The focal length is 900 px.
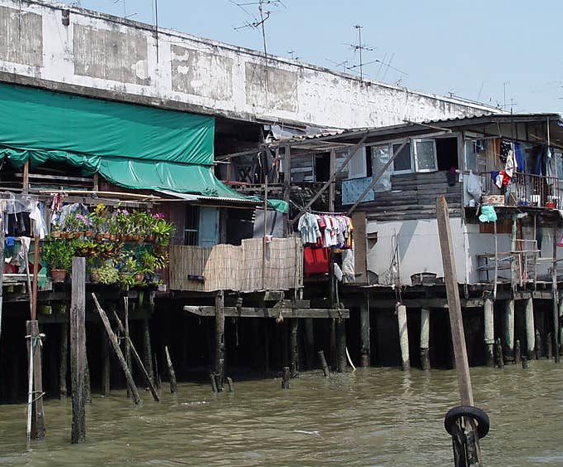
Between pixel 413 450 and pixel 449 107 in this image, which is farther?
pixel 449 107

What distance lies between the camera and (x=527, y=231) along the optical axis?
83.3 feet

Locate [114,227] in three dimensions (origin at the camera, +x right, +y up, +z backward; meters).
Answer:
(-3.28, 0.11, -17.63)

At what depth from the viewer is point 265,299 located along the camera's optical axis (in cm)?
2025

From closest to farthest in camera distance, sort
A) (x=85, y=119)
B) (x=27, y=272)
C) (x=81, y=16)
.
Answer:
1. (x=27, y=272)
2. (x=85, y=119)
3. (x=81, y=16)

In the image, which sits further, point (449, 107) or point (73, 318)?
point (449, 107)

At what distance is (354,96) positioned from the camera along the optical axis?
3232 centimetres

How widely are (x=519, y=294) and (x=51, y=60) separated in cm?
1374

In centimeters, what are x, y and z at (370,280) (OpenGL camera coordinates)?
(238, -126, -2405)

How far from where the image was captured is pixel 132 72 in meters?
25.4

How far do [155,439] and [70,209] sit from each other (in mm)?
5272

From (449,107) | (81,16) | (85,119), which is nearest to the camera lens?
(85,119)

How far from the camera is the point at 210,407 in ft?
56.8

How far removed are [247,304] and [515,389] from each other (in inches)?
242

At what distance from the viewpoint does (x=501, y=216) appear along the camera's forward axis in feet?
78.3

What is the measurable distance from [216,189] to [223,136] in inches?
177

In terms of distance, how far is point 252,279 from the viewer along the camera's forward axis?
19944mm

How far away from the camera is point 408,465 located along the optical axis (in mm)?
12592

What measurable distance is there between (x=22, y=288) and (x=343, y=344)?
29.1ft

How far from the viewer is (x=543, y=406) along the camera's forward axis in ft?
56.8

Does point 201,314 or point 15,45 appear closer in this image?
point 201,314

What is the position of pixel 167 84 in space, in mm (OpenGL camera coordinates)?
(-3342, 4375, -26272)

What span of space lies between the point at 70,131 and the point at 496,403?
10743 mm
